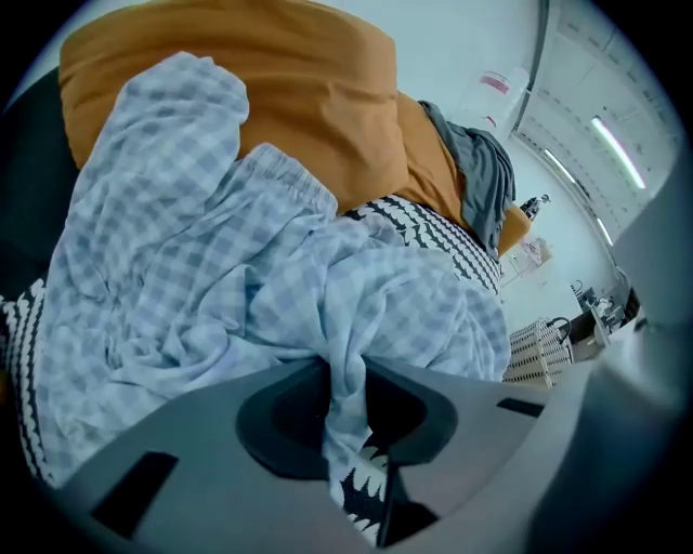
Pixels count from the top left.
Locate a checked cloth and estimate the distance from the camera (cm).

<218, 250>, 10cm

Would you say the point at <380, 367> sits under 5cm away from the camera? Return a boolean.

False

